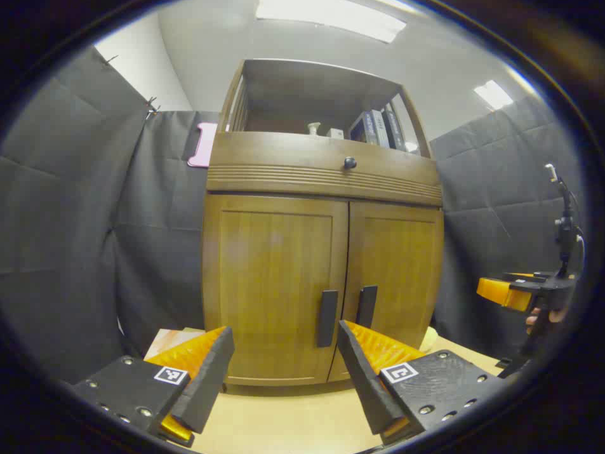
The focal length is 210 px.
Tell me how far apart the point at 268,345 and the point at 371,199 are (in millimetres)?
439

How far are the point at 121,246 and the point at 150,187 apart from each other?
14.07 inches

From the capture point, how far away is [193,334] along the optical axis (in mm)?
562

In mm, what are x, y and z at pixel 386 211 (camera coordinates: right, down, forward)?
(192, -39, 431)

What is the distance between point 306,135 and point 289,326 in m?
0.478

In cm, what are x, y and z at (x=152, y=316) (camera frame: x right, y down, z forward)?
(-70.9, 49.3, 68.1)

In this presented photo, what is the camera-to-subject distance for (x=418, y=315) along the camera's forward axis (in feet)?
1.425

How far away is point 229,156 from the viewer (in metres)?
0.383

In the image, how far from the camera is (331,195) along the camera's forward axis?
42.0 cm

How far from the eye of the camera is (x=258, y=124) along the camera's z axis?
845mm

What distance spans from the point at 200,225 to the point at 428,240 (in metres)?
0.905

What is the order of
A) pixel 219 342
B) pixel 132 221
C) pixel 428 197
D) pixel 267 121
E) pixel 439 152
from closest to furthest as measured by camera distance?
pixel 219 342 < pixel 428 197 < pixel 132 221 < pixel 267 121 < pixel 439 152

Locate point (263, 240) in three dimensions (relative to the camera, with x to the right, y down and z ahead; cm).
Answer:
(-7.5, 2.9, 38.5)

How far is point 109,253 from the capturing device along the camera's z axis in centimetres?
56.7

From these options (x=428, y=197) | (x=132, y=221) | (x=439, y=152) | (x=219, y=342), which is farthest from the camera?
(x=439, y=152)

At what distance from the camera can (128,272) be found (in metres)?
0.648

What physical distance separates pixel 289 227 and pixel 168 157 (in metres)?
0.903

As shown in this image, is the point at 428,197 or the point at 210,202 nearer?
the point at 210,202

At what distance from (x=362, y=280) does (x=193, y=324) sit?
2.802 feet

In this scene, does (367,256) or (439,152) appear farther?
(439,152)

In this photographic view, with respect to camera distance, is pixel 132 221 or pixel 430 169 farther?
pixel 132 221

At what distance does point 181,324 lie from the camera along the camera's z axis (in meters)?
0.751

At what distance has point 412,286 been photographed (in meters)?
0.434
